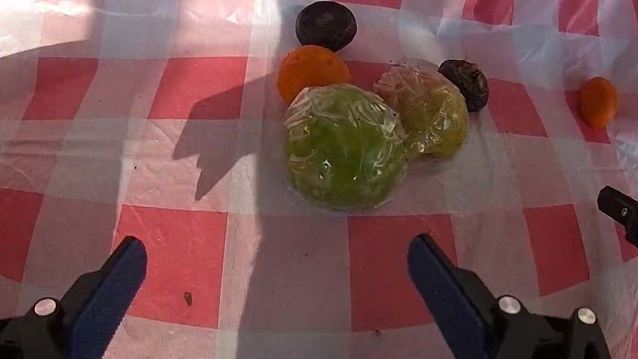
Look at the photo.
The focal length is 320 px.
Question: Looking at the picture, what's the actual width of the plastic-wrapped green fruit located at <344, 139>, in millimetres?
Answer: 50 millimetres

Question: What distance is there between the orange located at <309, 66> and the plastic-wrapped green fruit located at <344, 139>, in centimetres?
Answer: 5.3 centimetres

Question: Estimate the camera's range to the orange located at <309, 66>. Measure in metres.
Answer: 0.160 metres

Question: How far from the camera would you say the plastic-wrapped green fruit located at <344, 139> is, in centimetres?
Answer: 12.4 centimetres

